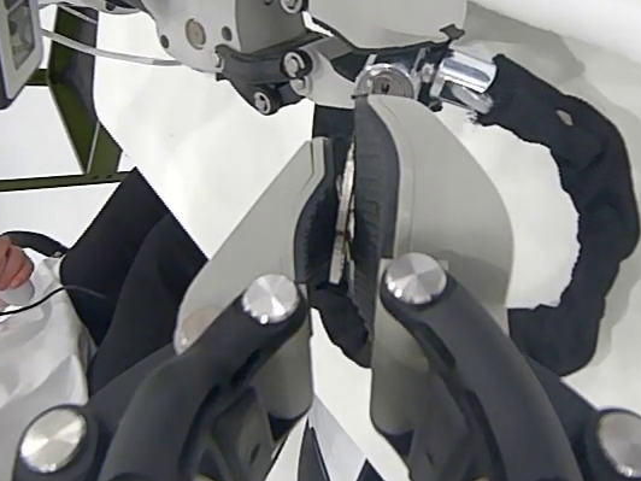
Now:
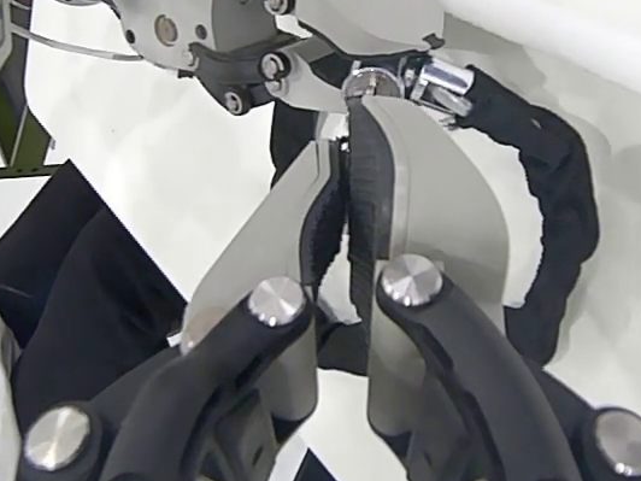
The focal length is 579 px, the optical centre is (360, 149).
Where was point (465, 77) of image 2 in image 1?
[488, 71]
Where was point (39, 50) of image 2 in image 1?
[100, 61]
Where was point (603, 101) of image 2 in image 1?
out of view
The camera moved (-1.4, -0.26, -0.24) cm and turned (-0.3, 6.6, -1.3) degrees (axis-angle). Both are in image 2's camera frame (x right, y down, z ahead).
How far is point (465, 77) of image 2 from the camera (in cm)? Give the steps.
Same point in image 1: (488, 71)
Lens distortion: small
With the camera's turn undone = (488, 71) rotated by (0.3, -6.6, 1.3) degrees = (421, 72)
Disparity in x = 421 − 465 = -44 px
Pixels from centre = 421 − 360 = 61 px
Depth = (focal length × move right − pixels from centre × move ahead) ÷ disparity = (579 × (-1.4) − 61 × (-0.24)) ÷ (-44) = (-810.6 − (-14.64)) ÷ (-44) = -795.96 ÷ (-44) = 18.1 cm
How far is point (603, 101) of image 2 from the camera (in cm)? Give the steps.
Same point in image 1: out of view, so can't triangulate
Estimated depth ≈ 22.1 cm
